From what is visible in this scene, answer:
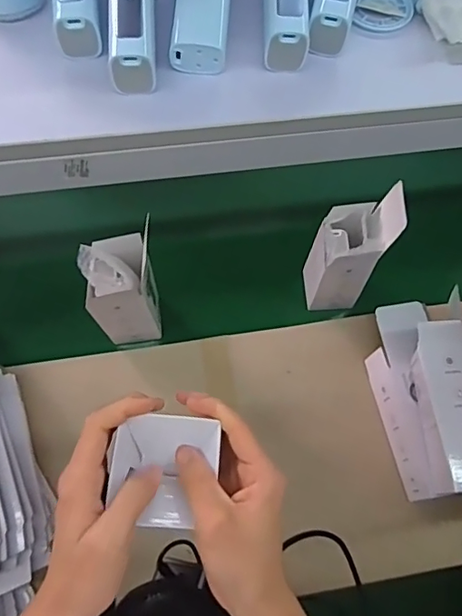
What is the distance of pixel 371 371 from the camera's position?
742mm

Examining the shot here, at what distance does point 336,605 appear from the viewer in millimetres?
712

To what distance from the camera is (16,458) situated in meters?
0.657

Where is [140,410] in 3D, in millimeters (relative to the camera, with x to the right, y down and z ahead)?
(-62, 69, 361)

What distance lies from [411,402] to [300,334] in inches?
7.25

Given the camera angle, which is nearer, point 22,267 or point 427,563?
point 427,563

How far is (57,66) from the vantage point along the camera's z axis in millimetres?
374

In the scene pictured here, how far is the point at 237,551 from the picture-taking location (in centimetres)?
34.0

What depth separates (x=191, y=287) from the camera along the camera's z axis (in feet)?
3.494

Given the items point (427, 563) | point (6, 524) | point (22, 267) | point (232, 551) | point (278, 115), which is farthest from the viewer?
point (22, 267)

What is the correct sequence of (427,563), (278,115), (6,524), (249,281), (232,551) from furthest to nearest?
(249,281), (427,563), (6,524), (278,115), (232,551)

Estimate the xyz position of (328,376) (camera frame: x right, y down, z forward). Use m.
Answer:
(0.141, 0.097, 0.758)

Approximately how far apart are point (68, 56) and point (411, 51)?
0.267 metres

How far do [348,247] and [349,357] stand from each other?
18.4 centimetres

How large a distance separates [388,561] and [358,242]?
1.322 ft

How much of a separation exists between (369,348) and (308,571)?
0.992 ft

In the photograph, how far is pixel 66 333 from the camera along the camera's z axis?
36.97 inches

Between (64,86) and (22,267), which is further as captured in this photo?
(22,267)

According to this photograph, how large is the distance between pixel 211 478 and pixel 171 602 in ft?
0.691

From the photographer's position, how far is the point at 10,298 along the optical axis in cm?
93.5

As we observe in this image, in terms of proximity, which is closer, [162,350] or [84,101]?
[84,101]

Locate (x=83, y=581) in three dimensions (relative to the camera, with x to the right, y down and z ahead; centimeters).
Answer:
(-8.8, 16.1, 32.5)

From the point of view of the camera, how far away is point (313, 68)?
1.270ft
